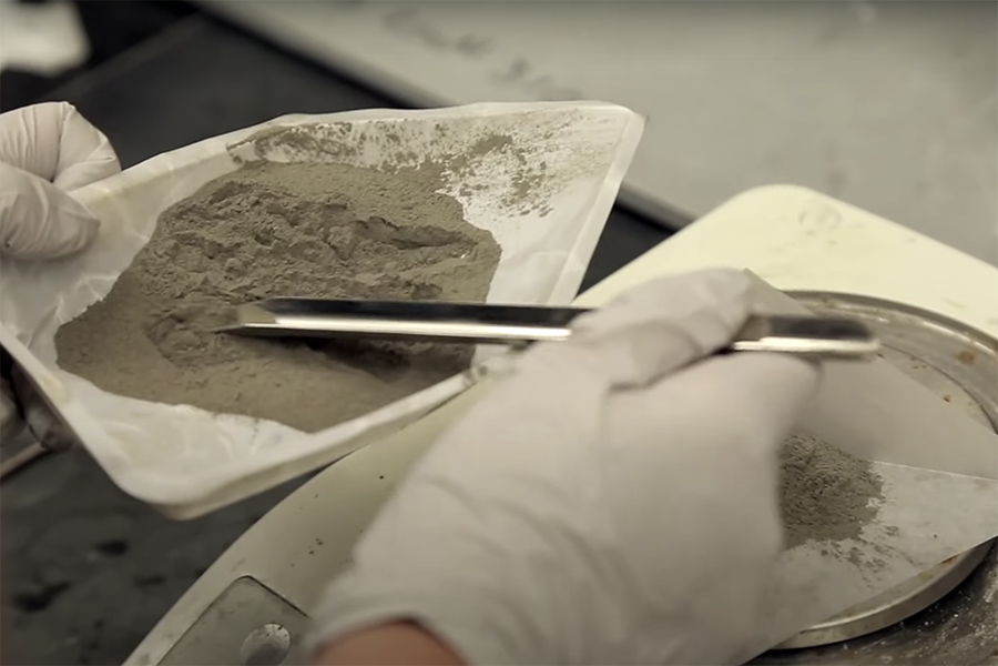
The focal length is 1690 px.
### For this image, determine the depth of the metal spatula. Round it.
43 cm.

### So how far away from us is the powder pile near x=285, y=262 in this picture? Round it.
48 cm.

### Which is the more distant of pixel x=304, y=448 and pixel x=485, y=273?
Pixel x=485, y=273.

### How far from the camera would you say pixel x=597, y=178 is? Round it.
50 cm.

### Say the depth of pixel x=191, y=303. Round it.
47 cm.

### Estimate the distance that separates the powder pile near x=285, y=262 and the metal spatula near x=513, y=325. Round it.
8 cm.

